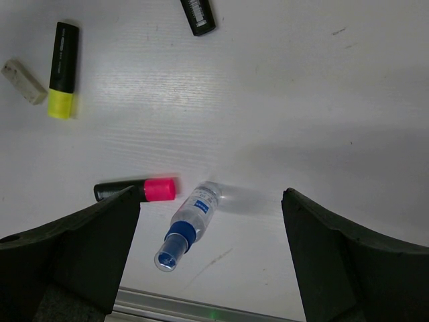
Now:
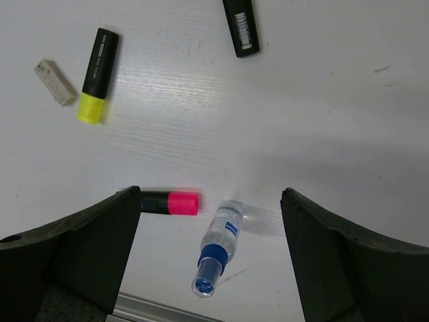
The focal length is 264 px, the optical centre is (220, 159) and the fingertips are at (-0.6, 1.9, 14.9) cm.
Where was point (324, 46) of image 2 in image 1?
[279, 14]
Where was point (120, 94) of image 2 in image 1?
[87, 86]
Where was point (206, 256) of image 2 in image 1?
[172, 232]
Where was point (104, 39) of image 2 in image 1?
[63, 32]
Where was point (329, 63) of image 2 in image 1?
[286, 31]
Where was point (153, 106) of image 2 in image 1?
[120, 95]
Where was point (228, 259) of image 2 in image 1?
[196, 235]
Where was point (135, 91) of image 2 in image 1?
[101, 82]
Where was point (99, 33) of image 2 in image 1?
[58, 27]
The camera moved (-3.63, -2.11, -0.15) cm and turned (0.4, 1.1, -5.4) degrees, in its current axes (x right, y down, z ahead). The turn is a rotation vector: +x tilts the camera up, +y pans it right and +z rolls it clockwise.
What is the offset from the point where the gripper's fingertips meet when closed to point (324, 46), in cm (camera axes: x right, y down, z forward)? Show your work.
Match in image 1: (279, 14)
Lens distortion: small
Corrected for the turn = (279, 14) rotated by (-0.4, -1.1, 5.4) degrees = (287, 23)
Parallax in x = 287 - 324 = -37 px
Pixels from centre = 287 - 220 = 67 px
Depth = (focal length * move right - pixels from centre * move ahead) / parallax = (264 * (-3.63) - 67 * (-0.15)) / (-37) = (-958.32 - (-10.05)) / (-37) = -948.27 / (-37) = 25.6 cm
Right of the camera = (x - centre x) * depth / focal length = (324 - 220) * 25.6 / 264 = 10.1 cm
Down from the camera = (y - centre y) * depth / focal length = (46 - 159) * 25.6 / 264 = -11.0 cm
From the fingertips = (right, down, depth) - fingertips = (10.1, -11.0, 25.6) - (-0.6, 1.9, 14.9) = (10.7, -12.9, 10.7) cm
If I closed now, would that point be between the fingertips? no
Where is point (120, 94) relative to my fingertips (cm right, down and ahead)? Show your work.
Match in image 1: (87, 86)
Lens distortion: small
Corrected for the turn = (87, 86) rotated by (-0.4, -1.1, 5.4) degrees = (88, 75)
Parallax in x = 88 - 120 = -32 px
Pixels from centre = 88 - 220 = -132 px
Depth = (focal length * move right - pixels from centre * move ahead) / parallax = (264 * (-3.63) - (-132) * (-0.15)) / (-32) = (-958.32 - 19.8) / (-32) = -978.12 / (-32) = 30.6 cm
Right of the camera = (x - centre x) * depth / focal length = (120 - 220) * 30.6 / 264 = -11.6 cm
Down from the camera = (y - centre y) * depth / focal length = (94 - 159) * 30.6 / 264 = -7.5 cm
From the fingertips = (right, down, depth) - fingertips = (-11.6, -7.5, 30.6) - (-0.6, 1.9, 14.9) = (-11.0, -9.4, 15.7) cm
If I closed now, would that point be between the fingertips? no
